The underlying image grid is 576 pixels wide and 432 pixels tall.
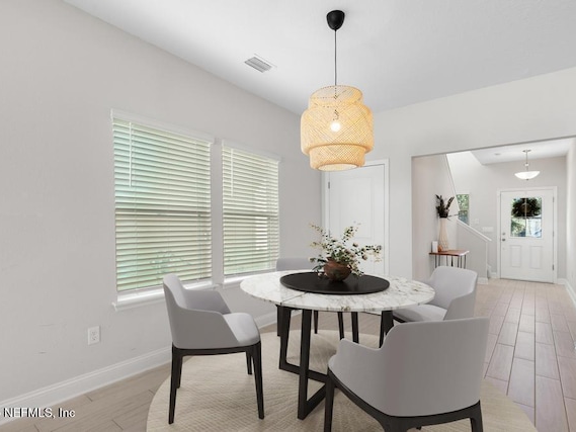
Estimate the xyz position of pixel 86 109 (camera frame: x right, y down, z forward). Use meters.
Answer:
(-1.48, -0.78, 2.22)

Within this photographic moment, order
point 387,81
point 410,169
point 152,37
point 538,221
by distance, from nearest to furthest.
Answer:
1. point 152,37
2. point 387,81
3. point 410,169
4. point 538,221

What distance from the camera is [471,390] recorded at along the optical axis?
1.21m

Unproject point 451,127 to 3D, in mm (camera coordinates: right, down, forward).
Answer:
(1944, -1044, 3630)

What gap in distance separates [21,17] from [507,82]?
427 centimetres

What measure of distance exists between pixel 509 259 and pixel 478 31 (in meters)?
6.08

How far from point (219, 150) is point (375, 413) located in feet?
8.77

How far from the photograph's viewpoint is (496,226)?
7002 millimetres

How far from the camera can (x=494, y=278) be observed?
6848mm

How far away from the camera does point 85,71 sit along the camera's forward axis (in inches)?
87.5

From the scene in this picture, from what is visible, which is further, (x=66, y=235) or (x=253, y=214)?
(x=253, y=214)

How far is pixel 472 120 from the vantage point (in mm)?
3491

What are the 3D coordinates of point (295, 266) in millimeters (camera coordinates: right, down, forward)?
(74, 536, 3225)

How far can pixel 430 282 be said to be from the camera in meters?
2.65

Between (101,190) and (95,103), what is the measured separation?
652 mm

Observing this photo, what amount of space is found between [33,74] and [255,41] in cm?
160

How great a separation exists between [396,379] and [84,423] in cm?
190

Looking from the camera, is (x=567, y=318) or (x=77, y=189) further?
(x=567, y=318)

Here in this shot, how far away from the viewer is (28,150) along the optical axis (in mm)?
1958

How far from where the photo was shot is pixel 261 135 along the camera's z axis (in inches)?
146

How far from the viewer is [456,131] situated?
3.61m

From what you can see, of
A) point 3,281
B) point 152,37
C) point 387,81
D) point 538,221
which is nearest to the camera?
point 3,281

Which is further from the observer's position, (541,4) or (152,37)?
(152,37)
